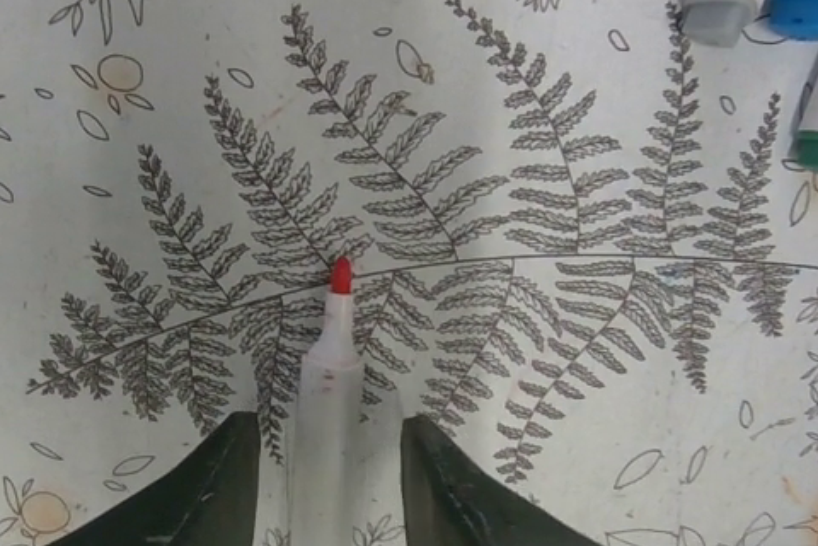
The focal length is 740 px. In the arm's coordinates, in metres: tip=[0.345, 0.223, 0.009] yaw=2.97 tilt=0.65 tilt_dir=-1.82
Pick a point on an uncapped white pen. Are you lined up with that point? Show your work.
Uncapped white pen: pixel (322, 437)
Where the gripper would land if lowered vertically: (329, 430)
Gap right in the image: about -0.001 m
Gap up in the image: about -0.001 m
Image right, in the arm's axes = (cos(yaw), sin(yaw)) = (cos(2.97), sin(2.97)) = (-0.985, 0.171)
Image up, in the arm's axes = (-sin(yaw), cos(yaw)) = (-0.171, -0.985)
Move = gap right * image right + gap up * image up = -0.001 * (-0.985, 0.171) + (-0.001) * (-0.171, -0.985) = (0.001, 0.001) m
Target = tip + move = (0.345, 0.223) + (0.001, 0.001) = (0.346, 0.224) m
Length of the move = sqrt(0.001^2 + 0.001^2) = 0.001 m
Lined up (within 0.02 m)? 0.001 < 0.02, so yes
